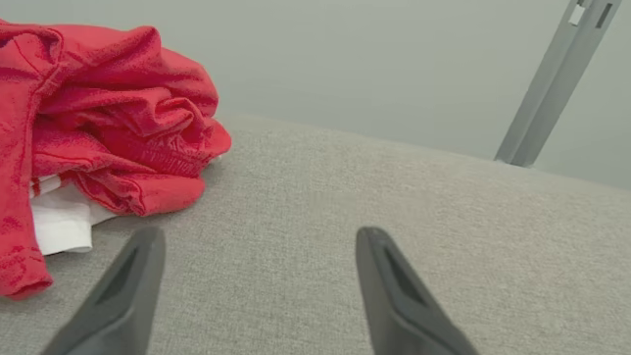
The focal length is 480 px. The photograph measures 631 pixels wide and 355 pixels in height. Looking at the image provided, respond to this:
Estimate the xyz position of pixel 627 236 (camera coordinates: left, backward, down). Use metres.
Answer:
(-0.243, -0.401, 0.047)

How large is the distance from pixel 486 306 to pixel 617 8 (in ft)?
2.128

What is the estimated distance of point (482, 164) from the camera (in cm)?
48.8

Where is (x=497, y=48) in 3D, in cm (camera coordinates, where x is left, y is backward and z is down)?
(-26.9, -76.8, -19.2)

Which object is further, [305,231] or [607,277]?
[607,277]

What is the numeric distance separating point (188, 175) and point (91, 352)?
0.809ft

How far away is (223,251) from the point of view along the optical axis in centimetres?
27.3

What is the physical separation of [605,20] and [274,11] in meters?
0.476

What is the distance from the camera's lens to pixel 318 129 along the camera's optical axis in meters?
0.479

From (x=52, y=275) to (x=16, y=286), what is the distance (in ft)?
0.109

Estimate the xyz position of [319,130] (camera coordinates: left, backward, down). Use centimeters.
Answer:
(-0.4, -48.1, -4.7)

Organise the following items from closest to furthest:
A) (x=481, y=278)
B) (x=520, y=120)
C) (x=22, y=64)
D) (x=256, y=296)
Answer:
(x=22, y=64), (x=256, y=296), (x=481, y=278), (x=520, y=120)

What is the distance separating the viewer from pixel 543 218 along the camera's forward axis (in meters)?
0.397

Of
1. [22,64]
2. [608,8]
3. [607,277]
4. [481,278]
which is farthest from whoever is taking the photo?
[608,8]

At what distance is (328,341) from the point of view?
0.236 meters

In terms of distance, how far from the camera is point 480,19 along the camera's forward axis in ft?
2.447

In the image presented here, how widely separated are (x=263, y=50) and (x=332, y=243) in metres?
0.527

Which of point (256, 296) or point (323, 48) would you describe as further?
point (323, 48)

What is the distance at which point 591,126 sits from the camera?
832 millimetres

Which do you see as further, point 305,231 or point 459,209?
point 459,209

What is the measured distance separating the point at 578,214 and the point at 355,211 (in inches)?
7.95

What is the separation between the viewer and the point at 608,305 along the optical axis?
31.0 cm

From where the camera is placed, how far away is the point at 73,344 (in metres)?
0.067
